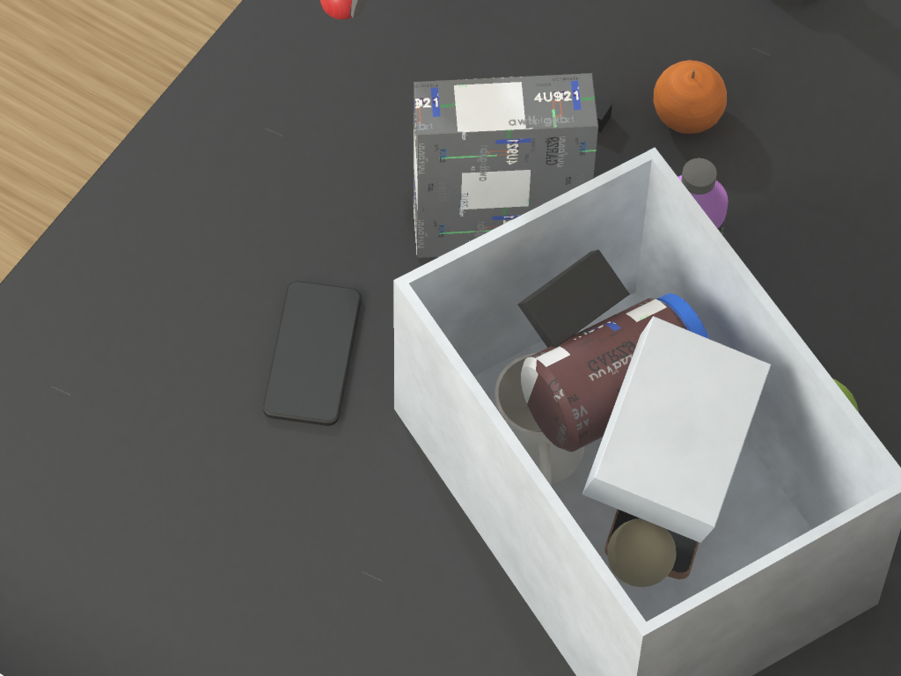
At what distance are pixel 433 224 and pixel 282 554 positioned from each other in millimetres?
337

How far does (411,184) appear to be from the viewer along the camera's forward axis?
9.572 ft

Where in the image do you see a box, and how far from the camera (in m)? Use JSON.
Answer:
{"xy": [574, 298], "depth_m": 2.632}

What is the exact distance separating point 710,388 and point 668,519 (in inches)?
4.48

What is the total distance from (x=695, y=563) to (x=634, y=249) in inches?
11.33

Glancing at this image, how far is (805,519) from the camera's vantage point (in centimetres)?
274.0

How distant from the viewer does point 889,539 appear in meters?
2.59

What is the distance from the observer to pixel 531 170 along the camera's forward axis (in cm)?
276.3

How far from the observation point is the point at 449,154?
2733 mm

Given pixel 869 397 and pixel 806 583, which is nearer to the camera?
pixel 806 583

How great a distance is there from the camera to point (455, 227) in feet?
9.30

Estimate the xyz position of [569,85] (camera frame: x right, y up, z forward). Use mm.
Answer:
(104, 220, 2731)

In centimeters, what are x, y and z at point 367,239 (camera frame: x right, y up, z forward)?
(-7.7, 9.0, 288.6)

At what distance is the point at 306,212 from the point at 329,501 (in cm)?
30.2

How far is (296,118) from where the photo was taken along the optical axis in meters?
2.95

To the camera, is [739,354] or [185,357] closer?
[739,354]

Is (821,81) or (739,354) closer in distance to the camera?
(739,354)

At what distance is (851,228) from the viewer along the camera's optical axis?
2.90 metres
